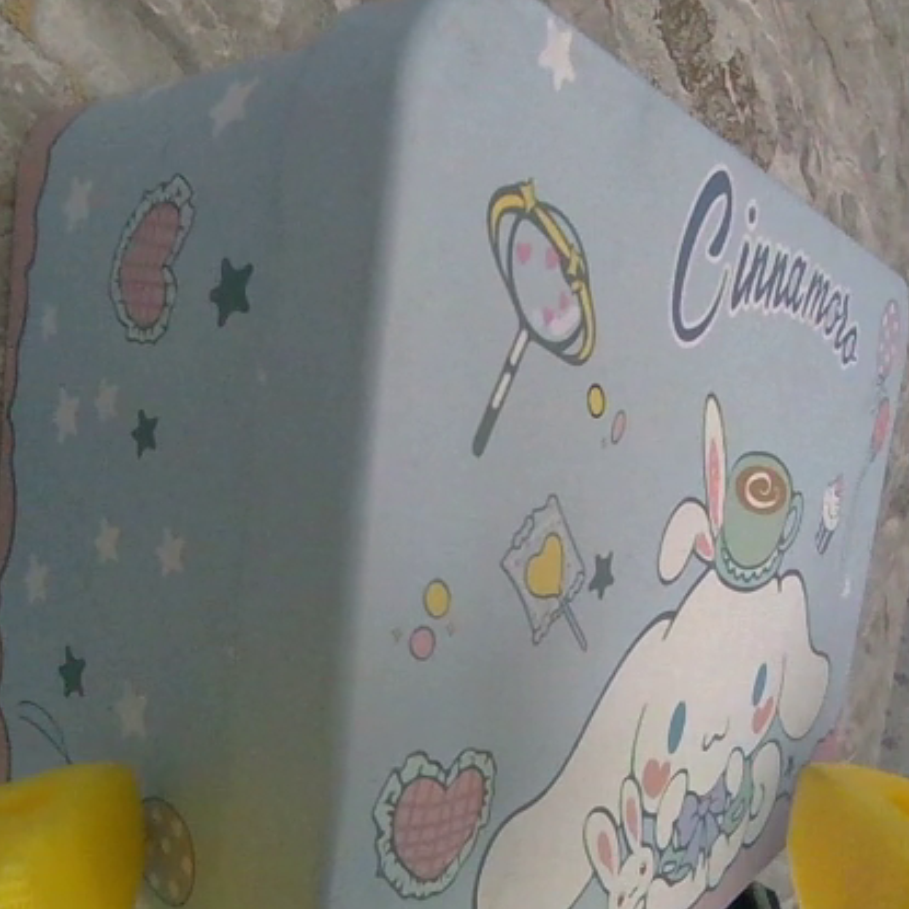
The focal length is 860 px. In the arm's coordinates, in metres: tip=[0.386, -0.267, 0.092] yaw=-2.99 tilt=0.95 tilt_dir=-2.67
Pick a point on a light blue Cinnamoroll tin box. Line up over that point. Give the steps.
Light blue Cinnamoroll tin box: at (465, 467)
Where the gripper would land: (95, 652)
Gap right in the image ≈ -0.003 m
Gap up in the image ≈ 0.038 m
Image right, in the arm's axes = (cos(yaw), sin(yaw)) = (cos(-2.99), sin(-2.99)) = (-0.989, -0.151)
Image up, in the arm's axes = (-sin(yaw), cos(yaw)) = (0.151, -0.989)
Move = gap right × image right + gap up × image up = -0.003 × (-0.989, -0.151) + 0.038 × (0.151, -0.989) = (0.009, -0.037) m
Goal = tip + move = (0.386, -0.267) + (0.009, -0.037) = (0.395, -0.304) m
Distance to move = √(0.009² + (-0.037)²) = 0.038 m
Lined up already (within 0.02 m)? 0.038 ≥ 0.02, so no
